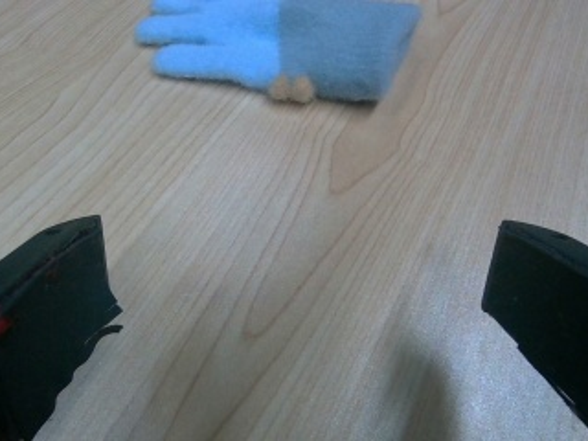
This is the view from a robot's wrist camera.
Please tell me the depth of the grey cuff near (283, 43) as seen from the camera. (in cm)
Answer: 16.9 centimetres
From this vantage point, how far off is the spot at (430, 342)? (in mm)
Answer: 115 millimetres
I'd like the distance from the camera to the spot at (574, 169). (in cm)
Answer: 15.2 centimetres
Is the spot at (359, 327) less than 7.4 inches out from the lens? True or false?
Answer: True
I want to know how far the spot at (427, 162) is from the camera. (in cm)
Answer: 15.2 centimetres
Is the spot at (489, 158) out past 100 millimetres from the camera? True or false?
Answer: True
